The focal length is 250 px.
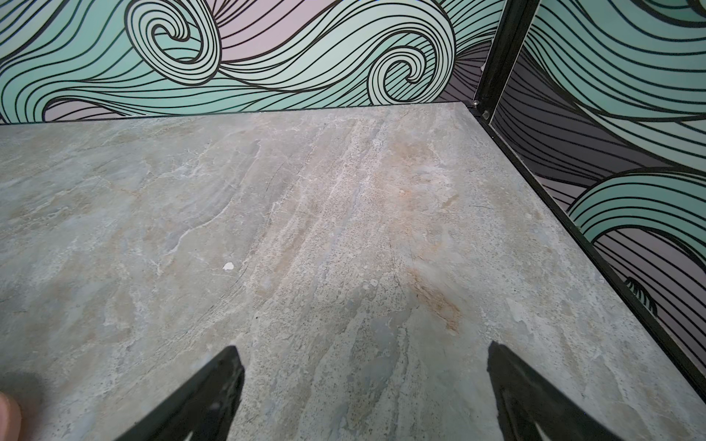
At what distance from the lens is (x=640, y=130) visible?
0.240m

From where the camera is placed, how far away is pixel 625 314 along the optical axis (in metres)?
0.197

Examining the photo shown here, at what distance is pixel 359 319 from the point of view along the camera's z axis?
187 millimetres

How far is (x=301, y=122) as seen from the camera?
1.202ft

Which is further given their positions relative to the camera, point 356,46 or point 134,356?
point 356,46

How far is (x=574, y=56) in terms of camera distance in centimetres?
29.4

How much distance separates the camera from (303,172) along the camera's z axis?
29.4 centimetres

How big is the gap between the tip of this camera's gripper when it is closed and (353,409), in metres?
0.082

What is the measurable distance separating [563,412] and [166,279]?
250 mm

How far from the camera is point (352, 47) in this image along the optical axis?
386mm

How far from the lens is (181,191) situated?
0.870 feet

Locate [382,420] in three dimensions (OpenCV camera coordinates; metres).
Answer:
(0.014, 0.114, 0.150)

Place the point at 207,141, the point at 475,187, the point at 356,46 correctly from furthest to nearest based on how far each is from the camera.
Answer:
the point at 356,46 > the point at 207,141 > the point at 475,187

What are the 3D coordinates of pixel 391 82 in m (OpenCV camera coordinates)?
(0.055, -0.216, 0.425)

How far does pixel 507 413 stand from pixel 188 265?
0.233 m

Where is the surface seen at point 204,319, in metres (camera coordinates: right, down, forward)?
(-0.114, 0.070, 0.182)

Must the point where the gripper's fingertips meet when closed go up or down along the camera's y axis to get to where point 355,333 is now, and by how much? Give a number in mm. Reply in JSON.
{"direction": "down", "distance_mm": 28}

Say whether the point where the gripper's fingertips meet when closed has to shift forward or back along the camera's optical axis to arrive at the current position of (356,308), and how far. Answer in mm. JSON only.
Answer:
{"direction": "forward", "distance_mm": 97}

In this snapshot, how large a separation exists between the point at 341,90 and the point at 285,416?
0.417 meters

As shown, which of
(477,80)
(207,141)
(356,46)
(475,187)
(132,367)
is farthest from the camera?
(477,80)

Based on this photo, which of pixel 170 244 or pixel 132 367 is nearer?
pixel 132 367

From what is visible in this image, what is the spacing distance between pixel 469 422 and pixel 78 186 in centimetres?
40.8

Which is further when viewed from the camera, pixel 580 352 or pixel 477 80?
pixel 477 80

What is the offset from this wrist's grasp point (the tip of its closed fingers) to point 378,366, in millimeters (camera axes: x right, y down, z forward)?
(12, 43, 73)

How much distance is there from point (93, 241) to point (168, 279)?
8.8cm

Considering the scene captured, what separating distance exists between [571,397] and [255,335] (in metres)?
0.214

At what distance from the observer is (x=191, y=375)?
0.159 m
